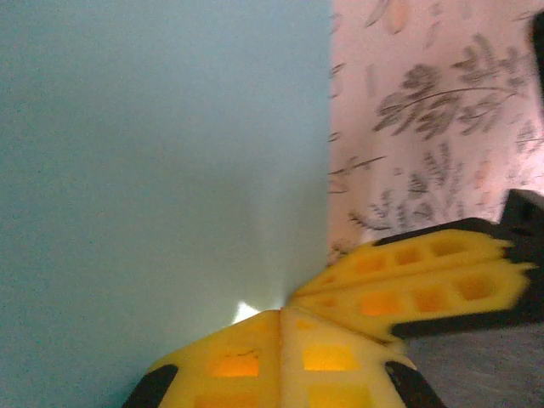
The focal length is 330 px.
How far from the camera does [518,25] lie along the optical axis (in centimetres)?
12.9

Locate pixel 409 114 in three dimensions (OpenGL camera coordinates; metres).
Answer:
(0.044, 0.030, -0.109)

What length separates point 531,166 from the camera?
19.1 cm

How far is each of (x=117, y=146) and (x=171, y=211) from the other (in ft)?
0.058

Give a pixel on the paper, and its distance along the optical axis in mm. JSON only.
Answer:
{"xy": [162, 153], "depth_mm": 67}

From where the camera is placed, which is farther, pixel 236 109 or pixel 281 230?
pixel 281 230

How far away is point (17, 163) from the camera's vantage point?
5.4cm

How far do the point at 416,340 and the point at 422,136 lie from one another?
0.242ft

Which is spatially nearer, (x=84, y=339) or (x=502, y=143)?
(x=84, y=339)

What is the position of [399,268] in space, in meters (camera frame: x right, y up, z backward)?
(0.036, -0.019, -0.097)

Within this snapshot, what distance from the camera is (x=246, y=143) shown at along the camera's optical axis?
0.252 feet

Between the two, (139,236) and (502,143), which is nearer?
(139,236)

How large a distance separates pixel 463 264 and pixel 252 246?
57 mm

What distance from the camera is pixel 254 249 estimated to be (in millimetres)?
90

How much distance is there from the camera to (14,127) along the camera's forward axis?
52 mm

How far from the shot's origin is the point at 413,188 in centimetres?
12.6

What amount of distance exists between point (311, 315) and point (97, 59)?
7.3 cm

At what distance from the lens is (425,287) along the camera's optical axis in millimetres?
85
